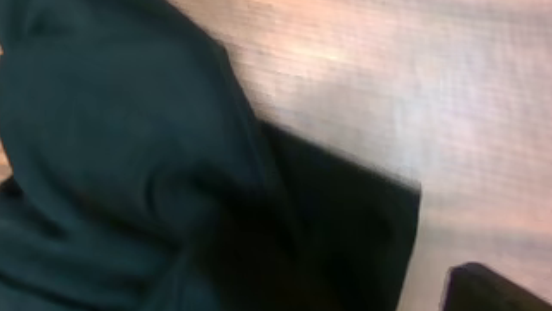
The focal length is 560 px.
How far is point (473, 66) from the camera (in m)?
0.273
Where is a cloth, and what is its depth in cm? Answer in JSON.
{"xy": [191, 251], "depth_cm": 24.1}
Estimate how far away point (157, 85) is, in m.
0.255
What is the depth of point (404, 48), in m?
0.281
